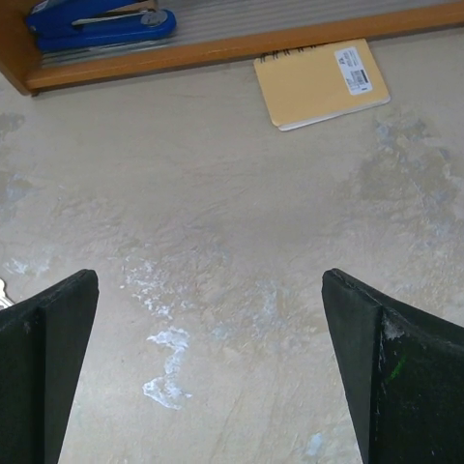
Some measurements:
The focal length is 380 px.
The breadth of the tan notepad is about 10.4 cm.
